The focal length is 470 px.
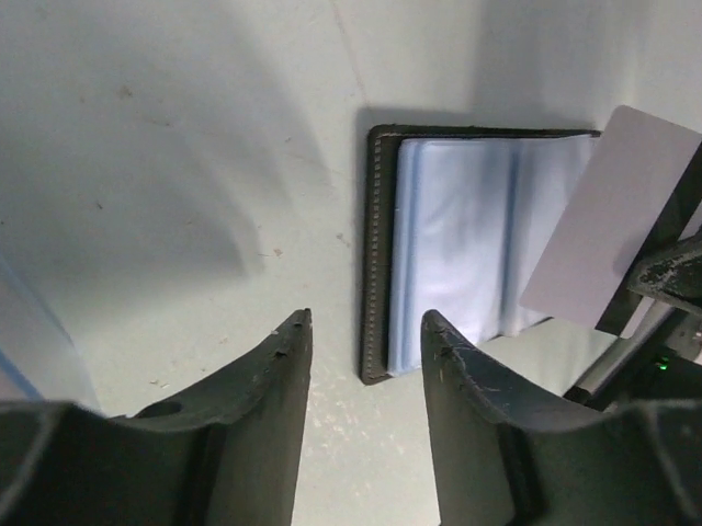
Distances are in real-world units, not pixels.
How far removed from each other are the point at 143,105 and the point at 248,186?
3.7 centimetres

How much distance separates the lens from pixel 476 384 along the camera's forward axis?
0.286 ft

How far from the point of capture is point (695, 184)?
0.170m

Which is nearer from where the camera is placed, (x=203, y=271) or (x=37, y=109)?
(x=37, y=109)

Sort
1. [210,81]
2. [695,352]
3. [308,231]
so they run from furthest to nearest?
[695,352]
[308,231]
[210,81]

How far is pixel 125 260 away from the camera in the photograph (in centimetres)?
13.5

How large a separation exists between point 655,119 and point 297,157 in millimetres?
128

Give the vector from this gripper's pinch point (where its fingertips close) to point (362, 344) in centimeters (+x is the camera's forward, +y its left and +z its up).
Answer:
(4.2, 0.0, -1.4)

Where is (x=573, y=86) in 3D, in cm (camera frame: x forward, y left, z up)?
(23.0, -11.1, 8.9)

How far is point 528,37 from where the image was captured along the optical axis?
204 mm

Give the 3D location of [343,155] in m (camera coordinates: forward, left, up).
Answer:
(0.166, 0.002, 0.038)

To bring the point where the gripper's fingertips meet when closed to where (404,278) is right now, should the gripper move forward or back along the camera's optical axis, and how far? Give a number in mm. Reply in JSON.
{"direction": "forward", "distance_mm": 35}

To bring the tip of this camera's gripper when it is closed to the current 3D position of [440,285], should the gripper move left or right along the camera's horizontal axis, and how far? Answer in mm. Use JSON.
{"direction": "right", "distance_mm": 33}

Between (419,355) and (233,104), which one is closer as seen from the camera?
(233,104)

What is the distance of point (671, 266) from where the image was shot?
0.580ft

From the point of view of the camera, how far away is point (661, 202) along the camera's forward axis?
0.173 meters

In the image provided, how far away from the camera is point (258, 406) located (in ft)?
0.257

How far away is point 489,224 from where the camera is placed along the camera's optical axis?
205 mm

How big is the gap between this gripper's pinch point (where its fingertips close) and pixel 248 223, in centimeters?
4.9

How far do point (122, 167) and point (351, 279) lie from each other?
8.7 cm

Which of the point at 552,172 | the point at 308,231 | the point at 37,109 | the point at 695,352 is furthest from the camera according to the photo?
the point at 695,352

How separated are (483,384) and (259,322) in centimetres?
9.5

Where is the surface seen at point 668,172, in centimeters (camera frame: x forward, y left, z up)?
(16.9, -11.8, 3.4)

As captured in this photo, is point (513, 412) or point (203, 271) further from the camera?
point (203, 271)

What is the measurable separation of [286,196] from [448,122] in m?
0.077

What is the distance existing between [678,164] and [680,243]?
0.031m

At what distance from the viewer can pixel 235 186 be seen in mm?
148
